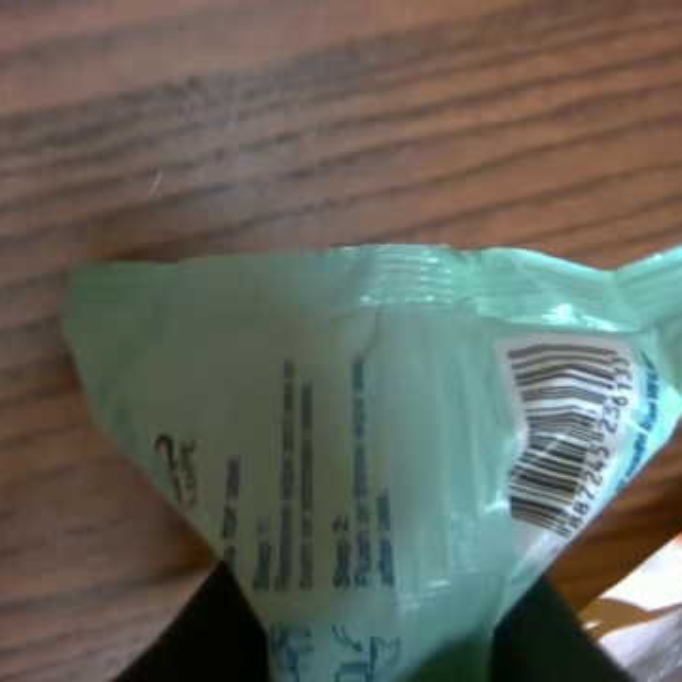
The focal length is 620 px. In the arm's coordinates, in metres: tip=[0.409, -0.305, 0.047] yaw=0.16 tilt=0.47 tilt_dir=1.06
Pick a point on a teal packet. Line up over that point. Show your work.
Teal packet: at (387, 408)
Spot straight below the gripper: (355, 560)
Offset right in the picture ≈ 0.001 m
Offset up in the picture ≈ 0.026 m
Picture right, in the arm's axes = (cos(yaw), sin(yaw)) = (cos(0.16), sin(0.16)) = (0.987, 0.159)
Picture up, in the arm's axes = (-sin(yaw), cos(yaw)) = (-0.159, 0.987)
Move = offset right × picture right + offset up × picture up = 0.001 × (0.987, 0.159) + 0.026 × (-0.159, 0.987) = (-0.003, 0.026) m
New position = tip + move = (0.409, -0.305) + (-0.003, 0.026) = (0.406, -0.279) m
Length of the move = √((-0.003)² + 0.026²) = 0.026 m
Lined up already (within 0.02 m)? 0.026 ≥ 0.02, so no
